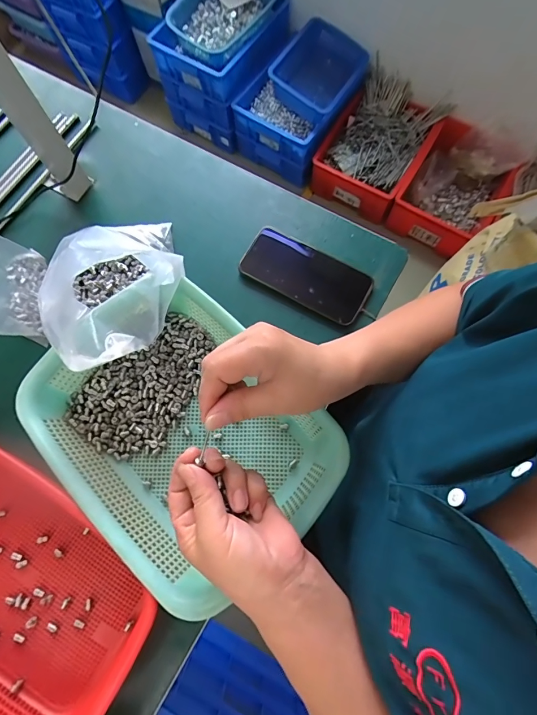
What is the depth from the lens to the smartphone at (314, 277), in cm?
47.1
